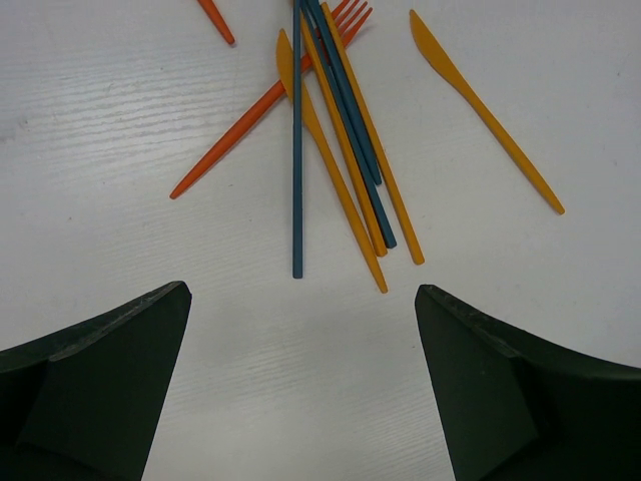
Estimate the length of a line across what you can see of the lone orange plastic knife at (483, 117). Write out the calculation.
Actual size ~ 18.2 cm
Edges: (409, 21), (557, 212)
Size in the image = sqrt((557 - 409)**2 + (212 - 21)**2) = 242 px
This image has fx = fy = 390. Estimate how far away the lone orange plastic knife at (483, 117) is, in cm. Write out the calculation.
Distance = focal length * actual size / size in the image = 390 * 18.2 / 242 = 29.3 cm
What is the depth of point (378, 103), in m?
0.271
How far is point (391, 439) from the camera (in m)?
0.297
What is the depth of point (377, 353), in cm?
28.9
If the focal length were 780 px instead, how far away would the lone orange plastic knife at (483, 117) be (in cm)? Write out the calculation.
Distance = focal length * actual size / size in the image = 780 * 18.2 / 242 = 58.7 cm
